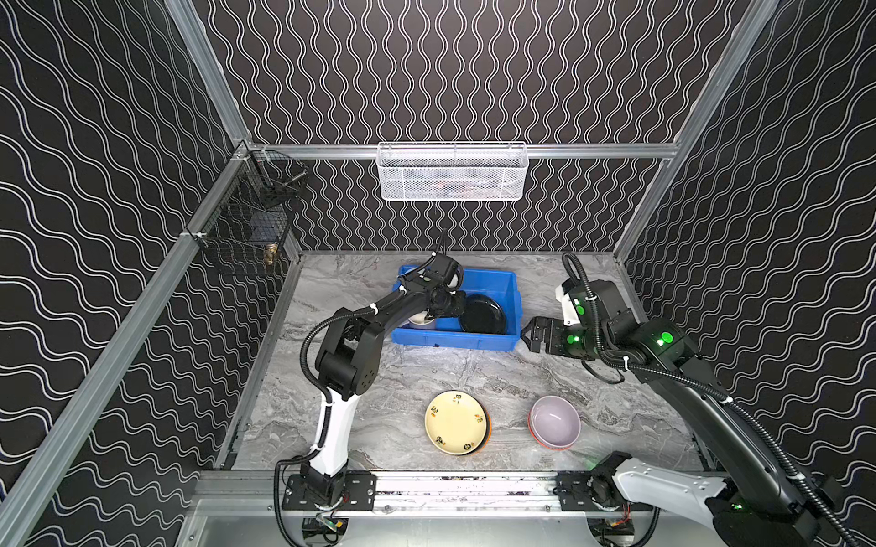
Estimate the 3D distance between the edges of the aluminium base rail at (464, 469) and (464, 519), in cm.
9.6
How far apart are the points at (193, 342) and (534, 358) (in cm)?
84.9
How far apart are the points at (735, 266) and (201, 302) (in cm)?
121.6
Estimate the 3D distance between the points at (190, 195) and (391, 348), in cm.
60.4
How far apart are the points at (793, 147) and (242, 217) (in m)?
1.261
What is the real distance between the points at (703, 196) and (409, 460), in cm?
98.5
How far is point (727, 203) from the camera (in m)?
0.790
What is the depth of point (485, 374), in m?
0.934
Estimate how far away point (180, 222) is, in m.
0.720
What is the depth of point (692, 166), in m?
0.924
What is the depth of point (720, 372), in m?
0.808
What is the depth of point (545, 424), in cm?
80.8
